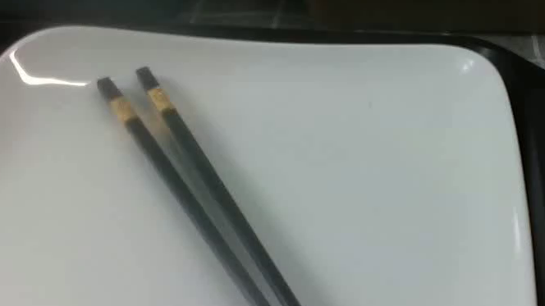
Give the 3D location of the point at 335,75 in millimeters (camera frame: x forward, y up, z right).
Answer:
(353, 37, 30)

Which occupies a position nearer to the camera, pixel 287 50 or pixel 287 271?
pixel 287 271

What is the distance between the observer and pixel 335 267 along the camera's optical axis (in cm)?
26.9

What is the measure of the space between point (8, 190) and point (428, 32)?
0.687 feet

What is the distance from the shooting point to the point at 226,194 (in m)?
0.305

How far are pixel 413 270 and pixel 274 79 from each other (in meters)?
0.131

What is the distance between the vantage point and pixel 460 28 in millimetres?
373

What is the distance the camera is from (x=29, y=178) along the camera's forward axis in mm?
329

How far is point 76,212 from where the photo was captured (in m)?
0.309

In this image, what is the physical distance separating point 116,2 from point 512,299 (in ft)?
0.856

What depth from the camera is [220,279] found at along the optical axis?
0.896ft

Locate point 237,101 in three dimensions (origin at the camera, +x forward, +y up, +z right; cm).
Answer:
(35.2, 2.4, -1.6)

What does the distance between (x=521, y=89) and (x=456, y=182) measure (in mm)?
56

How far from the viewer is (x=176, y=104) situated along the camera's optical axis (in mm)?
353

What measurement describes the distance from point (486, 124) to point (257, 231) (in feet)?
0.345

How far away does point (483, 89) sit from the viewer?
1.048 feet

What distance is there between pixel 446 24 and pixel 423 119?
0.240ft

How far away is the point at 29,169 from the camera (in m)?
0.333

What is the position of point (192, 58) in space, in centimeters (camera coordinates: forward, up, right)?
(36.4, 4.5, -3.7)

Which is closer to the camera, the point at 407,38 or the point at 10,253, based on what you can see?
the point at 10,253

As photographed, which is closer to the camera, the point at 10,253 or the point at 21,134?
the point at 10,253
